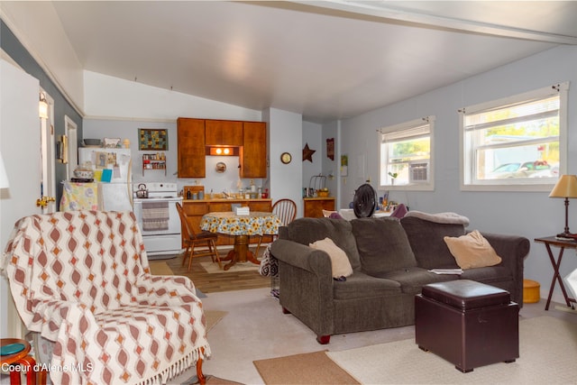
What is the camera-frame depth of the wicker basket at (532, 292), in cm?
393.8
